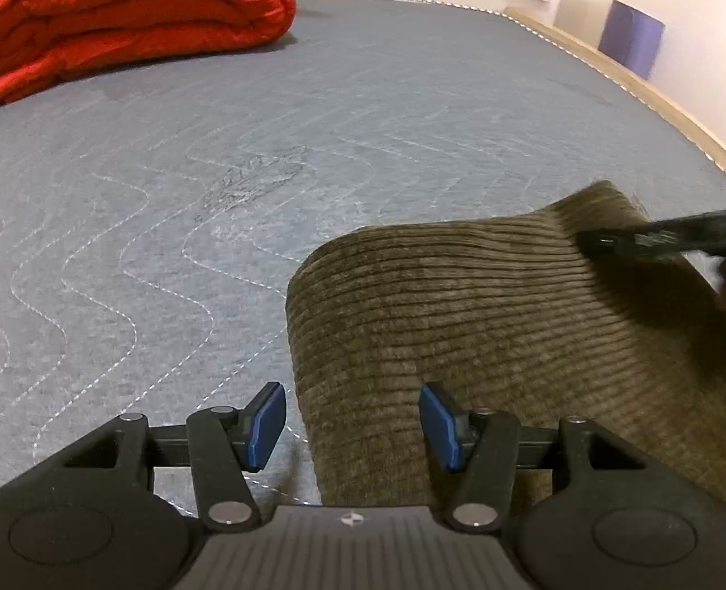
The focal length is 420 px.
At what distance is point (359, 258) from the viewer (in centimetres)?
16.8

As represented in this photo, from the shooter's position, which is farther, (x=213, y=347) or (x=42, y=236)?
(x=42, y=236)

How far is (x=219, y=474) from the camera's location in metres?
0.070

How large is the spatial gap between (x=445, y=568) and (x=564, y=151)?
1.659 feet

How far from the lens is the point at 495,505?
62 millimetres

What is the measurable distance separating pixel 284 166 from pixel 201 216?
0.092 meters

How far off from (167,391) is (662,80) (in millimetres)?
1520

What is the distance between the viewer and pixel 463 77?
22.36 inches

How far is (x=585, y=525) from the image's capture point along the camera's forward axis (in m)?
0.052

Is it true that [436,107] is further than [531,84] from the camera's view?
No

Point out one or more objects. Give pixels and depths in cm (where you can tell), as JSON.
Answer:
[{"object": "olive-brown corduroy pants", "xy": [507, 331]}, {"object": "purple box", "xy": [633, 34], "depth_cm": 87.7}, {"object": "grey quilted mattress", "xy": [199, 153], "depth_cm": 34.4}, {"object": "folded red duvet", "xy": [132, 1], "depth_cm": 46.2}]

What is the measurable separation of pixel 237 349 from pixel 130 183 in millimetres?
200

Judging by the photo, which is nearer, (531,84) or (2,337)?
(2,337)

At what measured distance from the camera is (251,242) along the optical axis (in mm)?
273

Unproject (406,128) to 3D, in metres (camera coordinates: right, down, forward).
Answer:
(0.047, -0.175, 0.414)

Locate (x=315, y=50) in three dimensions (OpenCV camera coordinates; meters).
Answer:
(-0.075, -0.394, 0.584)

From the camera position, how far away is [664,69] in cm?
93.2

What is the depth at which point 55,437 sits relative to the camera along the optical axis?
0.162m
